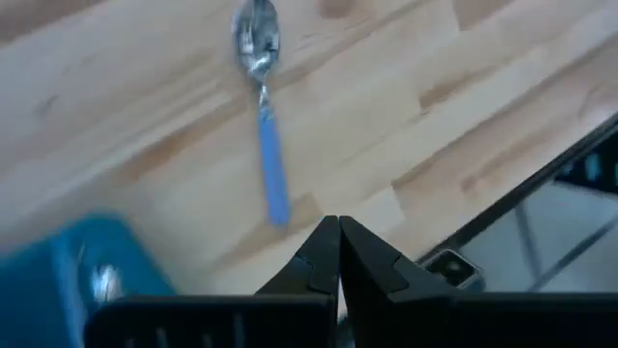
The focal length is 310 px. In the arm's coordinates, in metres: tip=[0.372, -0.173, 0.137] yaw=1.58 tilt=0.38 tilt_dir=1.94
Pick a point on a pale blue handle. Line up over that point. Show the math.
Pale blue handle: pixel (275, 183)
Where the gripper would land: (258, 163)
Gap right in the image: about 0.012 m
Gap up in the image: about -0.017 m
Image right, in the arm's axes = (cos(yaw), sin(yaw)) = (cos(1.58), sin(1.58)) = (-0.009, 1.000)
Image up, in the arm's axes = (-sin(yaw), cos(yaw)) = (-1.000, -0.009)
Move = gap right * image right + gap up * image up = 0.012 * (-0.009, 1.000) + (-0.017) * (-1.000, -0.009) = (0.017, 0.012) m
New position = tip + move = (0.372, -0.173) + (0.017, 0.012) = (0.389, -0.161) m
Length of the move = sqrt(0.017^2 + 0.012^2) = 0.021 m
Already lined up (within 0.02 m)? 0.021 >= 0.02, so no
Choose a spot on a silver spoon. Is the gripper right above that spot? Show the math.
Silver spoon: pixel (256, 27)
Where the gripper would land: (258, 163)
Gap right in the image: about 0.002 m
Gap up in the image: about 0.098 m
Image right, in the arm's axes = (cos(yaw), sin(yaw)) = (cos(1.58), sin(1.58)) = (-0.009, 1.000)
Image up, in the arm's axes = (-sin(yaw), cos(yaw)) = (-1.000, -0.009)
Move = gap right * image right + gap up * image up = 0.002 * (-0.009, 1.000) + 0.098 * (-1.000, -0.009) = (-0.098, 0.001) m
New position = tip + move = (0.372, -0.173) + (-0.098, 0.001) = (0.274, -0.172) m
Length of the move = sqrt((-0.098)^2 + 0.001^2) = 0.098 m
Lined up (within 0.02 m)? 0.098 >= 0.02, so no
